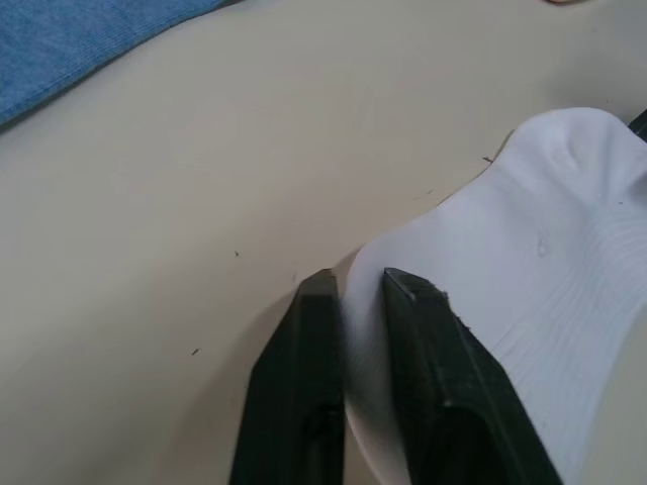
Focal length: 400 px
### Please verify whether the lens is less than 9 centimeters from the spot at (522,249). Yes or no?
no

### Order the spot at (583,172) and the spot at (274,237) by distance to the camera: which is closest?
the spot at (274,237)

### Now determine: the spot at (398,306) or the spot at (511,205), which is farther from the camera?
the spot at (511,205)

